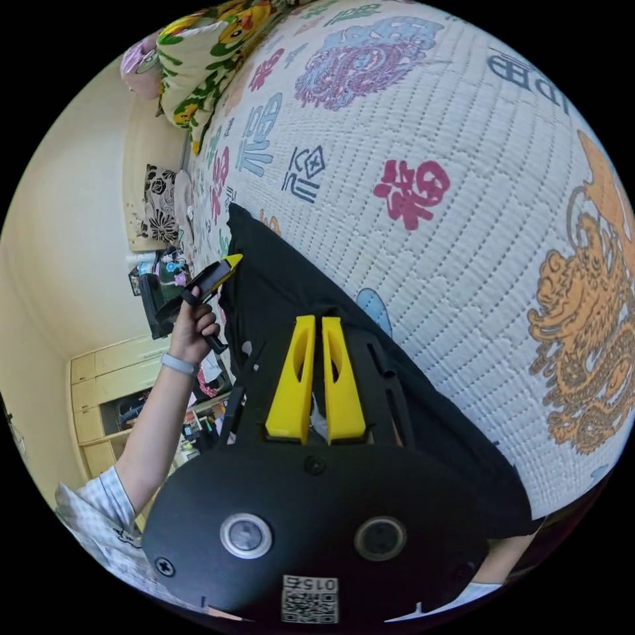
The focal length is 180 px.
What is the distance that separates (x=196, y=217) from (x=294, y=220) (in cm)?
83.0

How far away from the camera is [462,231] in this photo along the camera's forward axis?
0.071 metres

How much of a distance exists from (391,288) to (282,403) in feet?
0.309

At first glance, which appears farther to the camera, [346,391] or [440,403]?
[440,403]

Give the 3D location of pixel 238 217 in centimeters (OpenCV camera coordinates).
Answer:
(-12.1, -15.9, 24.0)

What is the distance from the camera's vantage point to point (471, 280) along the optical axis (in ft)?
0.246

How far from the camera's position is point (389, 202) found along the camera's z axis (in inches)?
3.75

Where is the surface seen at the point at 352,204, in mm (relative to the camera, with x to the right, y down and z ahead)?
(24, -84, 115)

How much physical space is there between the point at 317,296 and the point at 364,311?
0.048 m

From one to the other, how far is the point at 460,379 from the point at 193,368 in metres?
0.350

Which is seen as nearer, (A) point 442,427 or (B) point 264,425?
(B) point 264,425

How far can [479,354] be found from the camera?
3.13 inches

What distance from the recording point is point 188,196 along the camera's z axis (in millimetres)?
778

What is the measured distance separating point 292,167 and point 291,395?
7.82 inches

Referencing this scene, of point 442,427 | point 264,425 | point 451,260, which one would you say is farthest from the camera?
point 442,427

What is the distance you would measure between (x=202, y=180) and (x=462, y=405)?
857mm

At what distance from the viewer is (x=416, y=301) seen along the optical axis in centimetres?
10.4

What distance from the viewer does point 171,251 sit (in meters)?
1.228

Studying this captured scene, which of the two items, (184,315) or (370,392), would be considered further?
(184,315)

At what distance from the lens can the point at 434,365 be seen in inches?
4.07

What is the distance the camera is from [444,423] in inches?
3.92

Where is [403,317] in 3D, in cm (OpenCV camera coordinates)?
(5.6, -0.3, 11.3)

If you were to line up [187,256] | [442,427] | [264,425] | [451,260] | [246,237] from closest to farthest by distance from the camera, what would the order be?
[264,425] < [451,260] < [442,427] < [246,237] < [187,256]
